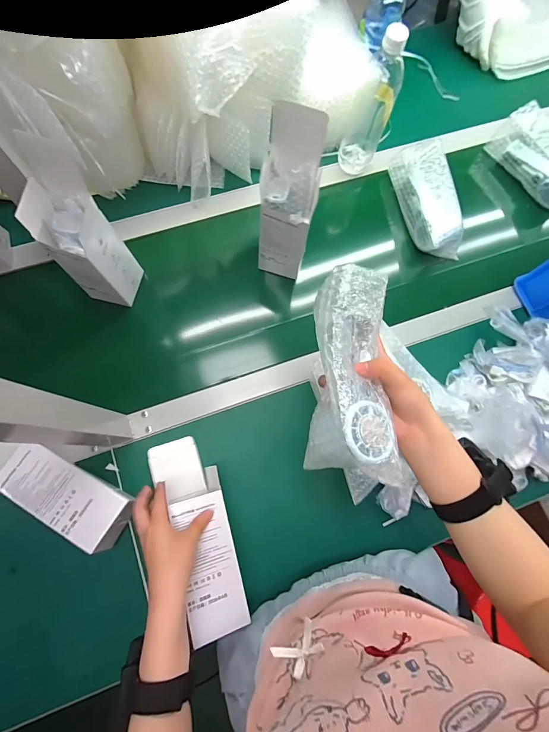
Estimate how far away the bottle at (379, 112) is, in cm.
57.8
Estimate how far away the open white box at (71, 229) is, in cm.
47.8
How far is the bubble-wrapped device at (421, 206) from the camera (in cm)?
62.0
